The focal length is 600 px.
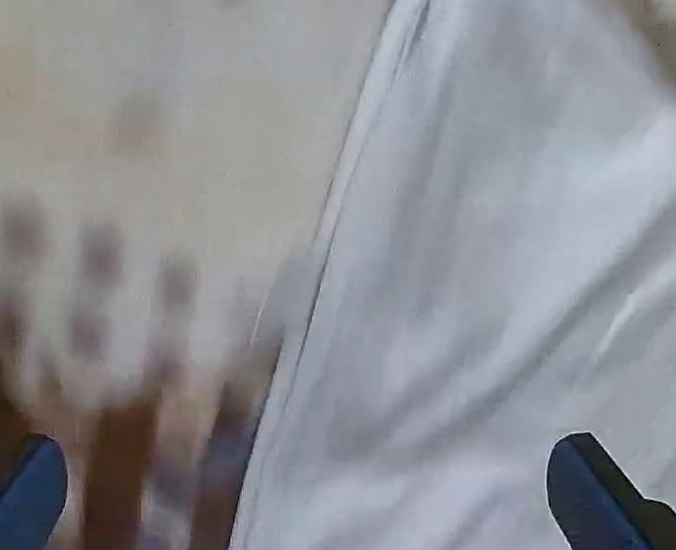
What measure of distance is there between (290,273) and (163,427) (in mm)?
55

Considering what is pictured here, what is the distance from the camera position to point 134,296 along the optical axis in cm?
15.0

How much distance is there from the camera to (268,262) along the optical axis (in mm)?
161

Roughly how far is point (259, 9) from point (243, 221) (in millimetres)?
62

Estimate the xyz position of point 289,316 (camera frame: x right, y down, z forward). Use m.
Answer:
(-0.013, 0.011, 0.164)

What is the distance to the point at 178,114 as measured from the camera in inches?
6.00

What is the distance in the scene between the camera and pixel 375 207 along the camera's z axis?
0.556 ft

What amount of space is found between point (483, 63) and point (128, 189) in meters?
0.118

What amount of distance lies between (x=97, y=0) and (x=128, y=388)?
0.107m

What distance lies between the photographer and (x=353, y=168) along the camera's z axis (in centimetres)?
16.7

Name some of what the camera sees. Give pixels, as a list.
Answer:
- white garment (504, 304)

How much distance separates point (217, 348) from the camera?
0.158 m

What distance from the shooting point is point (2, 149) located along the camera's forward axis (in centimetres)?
13.4

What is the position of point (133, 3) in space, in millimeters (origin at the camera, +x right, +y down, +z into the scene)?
(-56, -75, 146)

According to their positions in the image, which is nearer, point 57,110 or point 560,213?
point 57,110

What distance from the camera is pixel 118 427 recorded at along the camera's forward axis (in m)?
0.150
